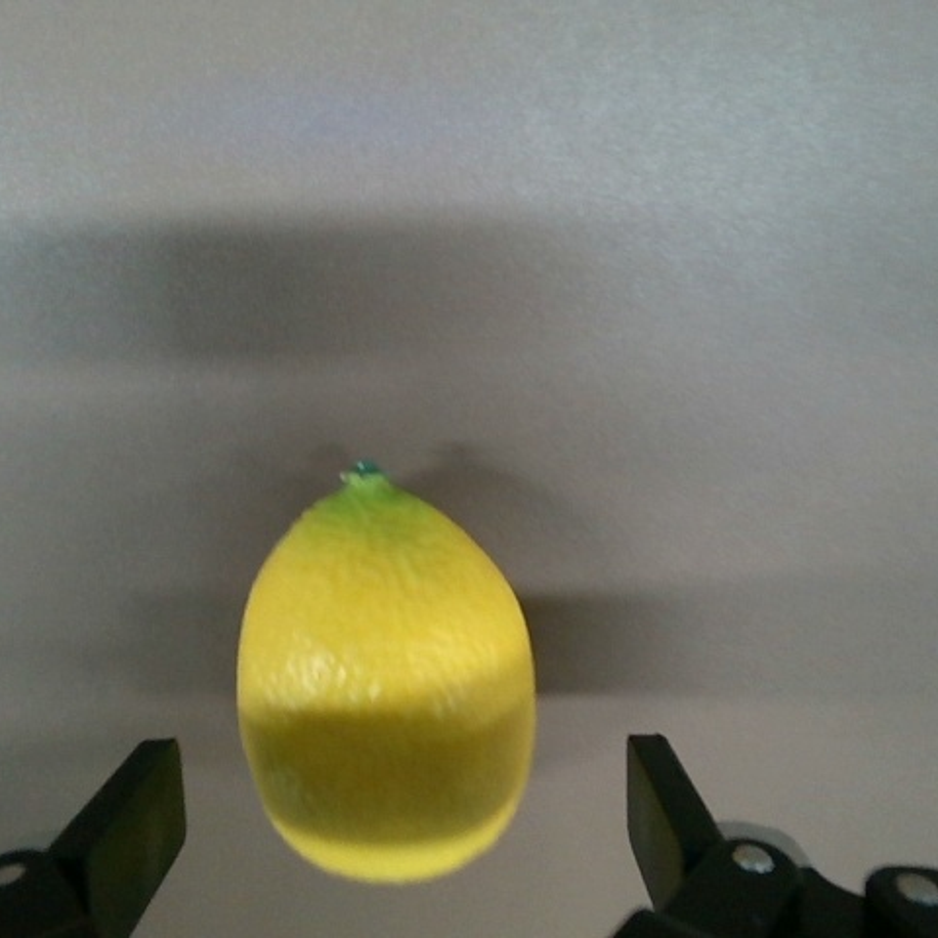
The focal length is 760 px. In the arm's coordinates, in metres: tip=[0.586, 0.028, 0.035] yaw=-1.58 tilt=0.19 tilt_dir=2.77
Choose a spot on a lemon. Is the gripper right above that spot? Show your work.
Lemon: pixel (387, 684)
Where the gripper would land: (406, 747)
Offset right in the picture ≈ -0.001 m
Offset up in the picture ≈ 0.024 m
Picture right, in the arm's axes = (cos(yaw), sin(yaw)) = (cos(-1.58), sin(-1.58)) = (-0.009, -1.000)
Picture up, in the arm's axes = (-sin(yaw), cos(yaw)) = (1.000, -0.009)
Move = offset right · picture right + offset up · picture up = -0.001 · (-0.009, -1.000) + 0.024 · (1.000, -0.009) = (0.024, 0.001) m
Target = tip + move = (0.586, 0.028) + (0.024, 0.001) = (0.610, 0.029) m
Length of the move = √(0.024² + 0.001²) = 0.024 m
Lined up (within 0.02 m)? 0.024 ≥ 0.02, so no
